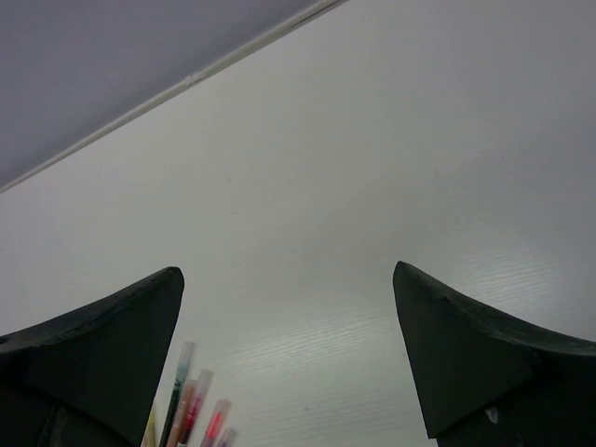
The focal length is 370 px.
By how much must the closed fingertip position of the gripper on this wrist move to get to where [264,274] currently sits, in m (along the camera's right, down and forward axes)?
(-0.037, 0.038, 0.286)

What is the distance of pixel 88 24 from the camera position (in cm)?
47.0

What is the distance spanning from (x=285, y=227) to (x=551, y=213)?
0.269m

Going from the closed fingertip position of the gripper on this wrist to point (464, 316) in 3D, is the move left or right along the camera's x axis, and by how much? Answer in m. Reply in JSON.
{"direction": "right", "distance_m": 0.045}

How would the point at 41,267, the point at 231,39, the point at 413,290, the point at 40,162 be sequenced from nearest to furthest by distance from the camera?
the point at 413,290
the point at 231,39
the point at 41,267
the point at 40,162

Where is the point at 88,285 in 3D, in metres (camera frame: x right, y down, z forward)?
(-0.324, 0.091, 0.560)

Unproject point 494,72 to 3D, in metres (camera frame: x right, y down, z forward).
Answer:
(0.206, -0.163, 0.385)

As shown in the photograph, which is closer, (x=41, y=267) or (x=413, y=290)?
(x=413, y=290)

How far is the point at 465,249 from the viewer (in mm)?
350

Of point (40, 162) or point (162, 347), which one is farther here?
point (40, 162)

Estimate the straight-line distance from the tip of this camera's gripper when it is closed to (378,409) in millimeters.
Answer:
259

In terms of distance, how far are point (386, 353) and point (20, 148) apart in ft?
2.284

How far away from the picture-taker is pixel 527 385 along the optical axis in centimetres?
6.1

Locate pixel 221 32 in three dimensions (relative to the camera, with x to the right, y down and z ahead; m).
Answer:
(-0.112, -0.277, 0.522)

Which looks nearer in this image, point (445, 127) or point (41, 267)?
point (445, 127)

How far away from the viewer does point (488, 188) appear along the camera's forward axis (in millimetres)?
356

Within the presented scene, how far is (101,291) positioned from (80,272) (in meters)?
0.066

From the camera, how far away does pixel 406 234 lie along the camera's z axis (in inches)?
14.87

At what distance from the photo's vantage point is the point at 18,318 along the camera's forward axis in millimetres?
610

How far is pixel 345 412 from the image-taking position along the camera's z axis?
0.355 metres

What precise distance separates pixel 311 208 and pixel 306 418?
0.738ft

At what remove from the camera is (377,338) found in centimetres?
36.1

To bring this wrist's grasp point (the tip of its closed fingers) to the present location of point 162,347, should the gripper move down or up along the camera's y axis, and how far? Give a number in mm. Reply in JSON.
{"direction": "down", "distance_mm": 23}

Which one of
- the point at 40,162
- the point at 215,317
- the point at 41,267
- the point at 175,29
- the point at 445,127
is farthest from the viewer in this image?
the point at 40,162

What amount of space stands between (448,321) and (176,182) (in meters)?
0.506

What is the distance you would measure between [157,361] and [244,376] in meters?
0.313

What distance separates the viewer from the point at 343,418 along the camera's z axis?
35.4 centimetres
